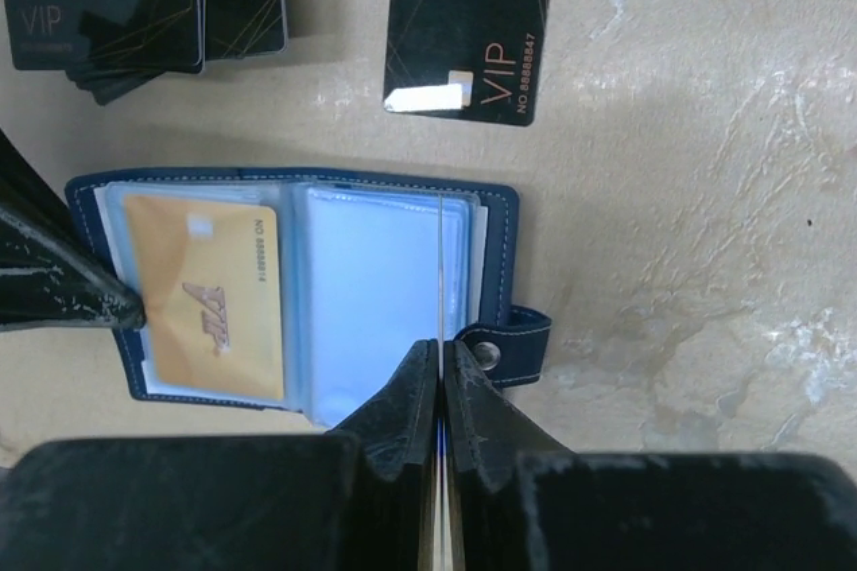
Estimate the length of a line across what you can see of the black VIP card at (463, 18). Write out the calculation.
Actual size: about 5.3 cm
Endpoints: (389, 11), (545, 26)
Size in the image = sqrt((545 - 389)^2 + (26 - 11)^2) = 157 px
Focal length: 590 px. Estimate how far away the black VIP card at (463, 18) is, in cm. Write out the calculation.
Distance = focal length * actual size / size in the image = 590 * 5.3 / 157 = 19.9 cm
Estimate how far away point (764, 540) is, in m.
0.03
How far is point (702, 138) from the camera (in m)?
0.18
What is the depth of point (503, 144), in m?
0.20
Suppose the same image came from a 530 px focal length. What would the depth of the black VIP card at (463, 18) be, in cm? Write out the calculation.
Distance = focal length * actual size / size in the image = 530 * 5.3 / 157 = 17.9 cm
